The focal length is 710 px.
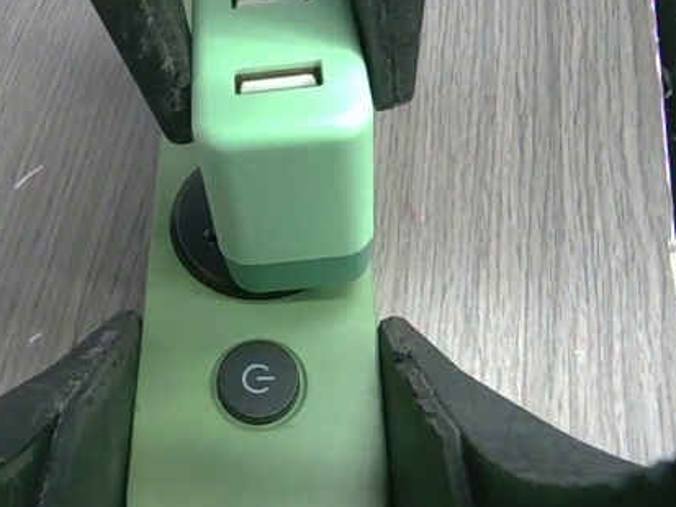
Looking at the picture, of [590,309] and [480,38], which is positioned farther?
[480,38]

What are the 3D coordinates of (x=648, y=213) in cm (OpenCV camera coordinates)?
(8.2, -1.1, 19.6)

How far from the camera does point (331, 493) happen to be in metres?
0.120

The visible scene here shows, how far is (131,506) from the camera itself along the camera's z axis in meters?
0.117

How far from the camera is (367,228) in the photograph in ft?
0.379

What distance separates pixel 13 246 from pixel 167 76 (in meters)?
0.107

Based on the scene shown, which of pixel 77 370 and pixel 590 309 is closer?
pixel 77 370

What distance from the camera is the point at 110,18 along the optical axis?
0.088 metres

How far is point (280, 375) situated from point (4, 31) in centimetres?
15.9

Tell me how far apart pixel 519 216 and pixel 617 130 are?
0.042 metres

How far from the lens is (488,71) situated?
0.708 ft

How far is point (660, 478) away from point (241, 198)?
7.2 centimetres

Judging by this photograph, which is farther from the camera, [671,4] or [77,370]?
[671,4]

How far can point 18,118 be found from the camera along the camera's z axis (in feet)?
0.656

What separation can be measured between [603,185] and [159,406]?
135 mm

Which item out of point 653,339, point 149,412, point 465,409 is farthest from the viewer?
point 653,339

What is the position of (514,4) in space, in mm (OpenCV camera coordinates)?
(55, -79, 229)

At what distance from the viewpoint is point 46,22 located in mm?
218

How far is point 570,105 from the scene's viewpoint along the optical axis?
21.1 centimetres

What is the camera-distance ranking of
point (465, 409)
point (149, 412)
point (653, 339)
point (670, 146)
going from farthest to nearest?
point (670, 146) → point (653, 339) → point (149, 412) → point (465, 409)

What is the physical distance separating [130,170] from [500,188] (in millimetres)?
102

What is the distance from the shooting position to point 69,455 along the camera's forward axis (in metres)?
0.091

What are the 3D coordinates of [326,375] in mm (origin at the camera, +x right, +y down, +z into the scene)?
(-2, 22, 130)
